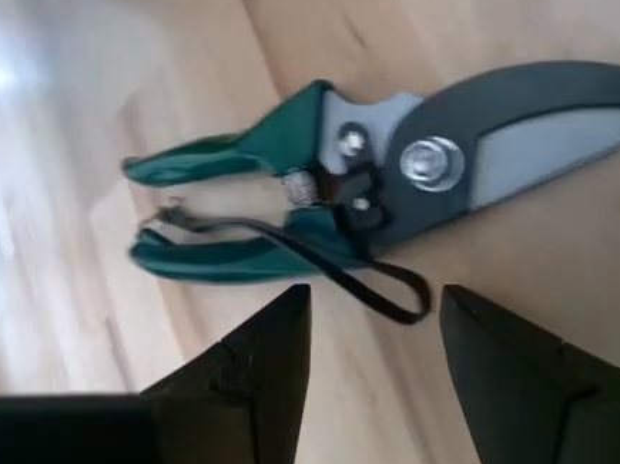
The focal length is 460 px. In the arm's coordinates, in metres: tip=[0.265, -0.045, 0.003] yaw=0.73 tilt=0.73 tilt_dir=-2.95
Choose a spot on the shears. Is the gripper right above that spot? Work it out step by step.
Shears: at (419, 170)
Spot straight below the gripper: (401, 303)
Gap right in the picture ≈ 0.010 m
Gap up in the picture ≈ 0.032 m
Picture right, in the arm's axes = (cos(yaw), sin(yaw)) = (cos(0.73), sin(0.73)) = (0.745, 0.667)
Picture up, in the arm's axes = (-sin(yaw), cos(yaw)) = (-0.667, 0.745)
Move = gap right * picture right + gap up * picture up = 0.010 * (0.745, 0.667) + 0.032 * (-0.667, 0.745) = (-0.014, 0.031) m
Goal = tip + move = (0.265, -0.045) + (-0.014, 0.031) = (0.251, -0.014) m
Distance to move = sqrt((-0.014)^2 + 0.031^2) = 0.034 m
Lined up (within 0.02 m)? 0.034 >= 0.02, so no
